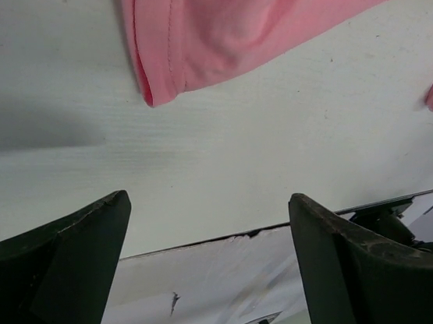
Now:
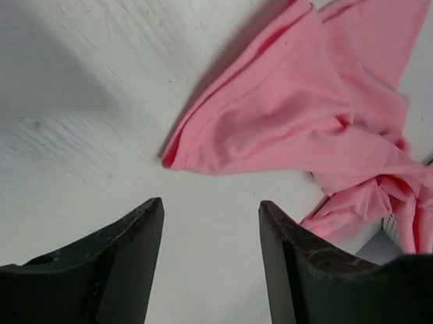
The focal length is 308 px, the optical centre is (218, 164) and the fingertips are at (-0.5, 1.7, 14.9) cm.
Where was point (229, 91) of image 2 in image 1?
out of view
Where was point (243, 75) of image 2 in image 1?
out of view
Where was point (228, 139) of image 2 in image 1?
[213, 27]
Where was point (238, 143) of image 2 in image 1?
[231, 27]
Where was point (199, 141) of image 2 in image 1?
[178, 49]
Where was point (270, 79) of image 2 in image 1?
out of view
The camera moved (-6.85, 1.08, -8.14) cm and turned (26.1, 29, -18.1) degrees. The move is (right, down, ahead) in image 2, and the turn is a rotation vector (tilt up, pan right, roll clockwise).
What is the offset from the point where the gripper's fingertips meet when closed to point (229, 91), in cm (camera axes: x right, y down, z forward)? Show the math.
Same point in image 1: out of view, so can't triangulate
Estimated depth ~ 19.1 cm
Right of the camera = (x - centre x) * depth / focal length = (229 - 218) * 19.1 / 308 = 0.7 cm
Down from the camera = (y - centre y) * depth / focal length = (91 - 164) * 19.1 / 308 = -4.5 cm
Offset = (right, down, depth) - fingertips = (0.7, -4.5, 19.1) - (-0.5, 1.7, 14.9) = (1.2, -6.2, 4.2) cm
Between the fingers? no
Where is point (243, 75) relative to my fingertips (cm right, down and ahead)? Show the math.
Same point in image 1: out of view, so can't triangulate
Estimated depth ~ 18.5 cm
Right of the camera = (x - centre x) * depth / focal length = (243 - 218) * 18.5 / 308 = 1.5 cm
Down from the camera = (y - centre y) * depth / focal length = (75 - 164) * 18.5 / 308 = -5.3 cm
Offset = (right, down, depth) - fingertips = (1.5, -5.3, 18.5) - (-0.5, 1.7, 14.9) = (2.0, -7.0, 3.6) cm
Between the fingers? no
